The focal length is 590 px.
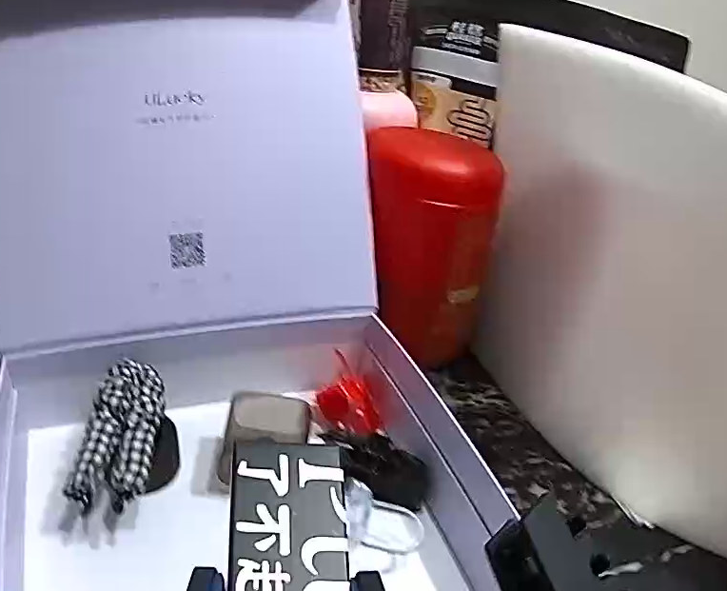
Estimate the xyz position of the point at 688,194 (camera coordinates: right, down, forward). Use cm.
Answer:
(17.0, -6.2, 27.1)

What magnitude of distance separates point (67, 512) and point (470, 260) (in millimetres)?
285

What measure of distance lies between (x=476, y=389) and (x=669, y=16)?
57.6cm

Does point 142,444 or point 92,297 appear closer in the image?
point 142,444

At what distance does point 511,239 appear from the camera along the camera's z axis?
15.41 inches

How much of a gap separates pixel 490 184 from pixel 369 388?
151 mm

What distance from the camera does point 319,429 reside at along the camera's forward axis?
340 millimetres

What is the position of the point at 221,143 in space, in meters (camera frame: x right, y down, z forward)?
(-0.078, -0.090, 0.323)

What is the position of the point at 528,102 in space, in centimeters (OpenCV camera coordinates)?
(10.6, -12.6, 34.9)

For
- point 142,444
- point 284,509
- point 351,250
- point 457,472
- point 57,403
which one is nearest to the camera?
point 284,509

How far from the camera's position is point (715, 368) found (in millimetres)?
279

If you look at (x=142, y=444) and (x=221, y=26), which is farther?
(x=221, y=26)

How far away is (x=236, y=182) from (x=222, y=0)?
12.1 cm

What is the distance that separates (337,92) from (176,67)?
0.10m

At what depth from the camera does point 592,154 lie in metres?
0.31

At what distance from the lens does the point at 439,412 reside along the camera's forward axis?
0.30 m

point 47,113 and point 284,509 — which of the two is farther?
point 47,113

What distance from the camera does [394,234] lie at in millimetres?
364

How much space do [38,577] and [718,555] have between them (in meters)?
0.40

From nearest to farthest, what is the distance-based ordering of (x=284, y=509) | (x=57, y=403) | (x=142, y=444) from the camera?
(x=284, y=509) < (x=142, y=444) < (x=57, y=403)

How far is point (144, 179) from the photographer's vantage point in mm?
307

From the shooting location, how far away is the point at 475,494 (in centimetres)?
26.4

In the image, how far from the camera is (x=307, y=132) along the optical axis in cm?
34.4
